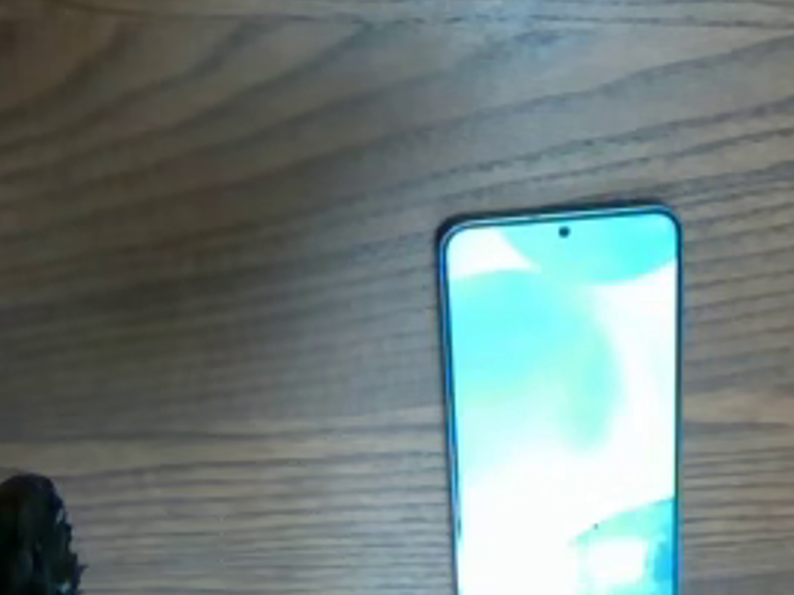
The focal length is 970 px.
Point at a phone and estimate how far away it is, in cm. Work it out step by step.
Pixel: (557, 278)
Edges: (451, 444), (679, 431)
Size in the image = sqrt((679 - 451)**2 + (444 - 431)**2) = 228 px
Physical size ~ 7.4 cm
Distance from the camera = focal length * physical size / size in the image = 970 * 7.4 / 228 = 31.5 cm
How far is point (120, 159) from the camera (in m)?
0.27
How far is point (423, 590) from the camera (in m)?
0.32
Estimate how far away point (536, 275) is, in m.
0.29
